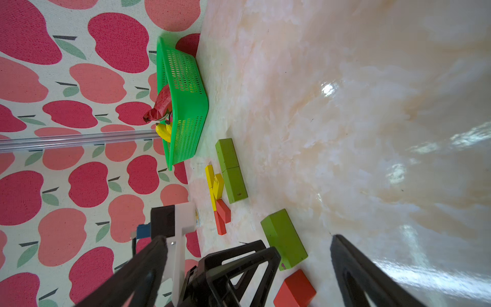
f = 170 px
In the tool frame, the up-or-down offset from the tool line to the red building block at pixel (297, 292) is fifteen centimetres down.
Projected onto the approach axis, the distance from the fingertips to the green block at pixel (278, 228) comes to ten centimetres.
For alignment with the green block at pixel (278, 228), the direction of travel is right.
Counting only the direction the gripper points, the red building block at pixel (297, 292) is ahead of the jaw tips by five centimetres.
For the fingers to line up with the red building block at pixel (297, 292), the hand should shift six centimetres right.
